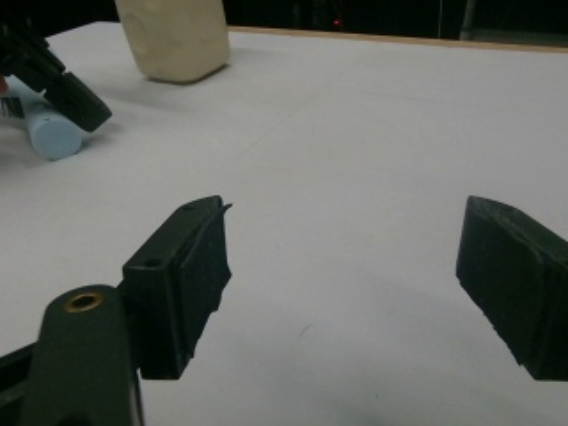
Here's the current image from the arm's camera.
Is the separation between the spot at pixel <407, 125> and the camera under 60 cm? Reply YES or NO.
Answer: YES
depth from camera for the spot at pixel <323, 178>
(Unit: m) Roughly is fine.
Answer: 0.24 m
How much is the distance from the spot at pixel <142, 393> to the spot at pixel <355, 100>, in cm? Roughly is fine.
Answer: 27 cm
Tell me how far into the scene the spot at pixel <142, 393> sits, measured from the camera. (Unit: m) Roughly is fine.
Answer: 0.14 m
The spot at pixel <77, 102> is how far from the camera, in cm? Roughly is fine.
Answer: 29 cm
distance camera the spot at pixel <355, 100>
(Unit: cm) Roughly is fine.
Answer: 32 cm
